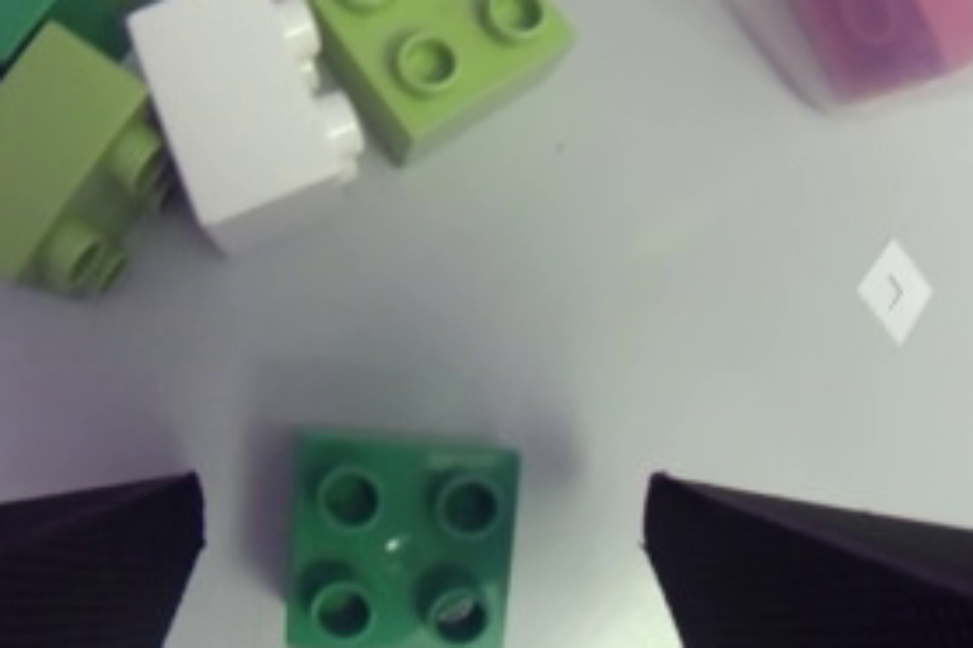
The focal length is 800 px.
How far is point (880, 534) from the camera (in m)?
0.063
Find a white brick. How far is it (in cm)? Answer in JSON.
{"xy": [267, 138], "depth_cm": 9.7}
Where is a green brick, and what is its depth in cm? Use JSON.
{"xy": [446, 33], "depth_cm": 11.3}
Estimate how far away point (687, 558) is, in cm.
9.5
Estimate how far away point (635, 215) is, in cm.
13.6
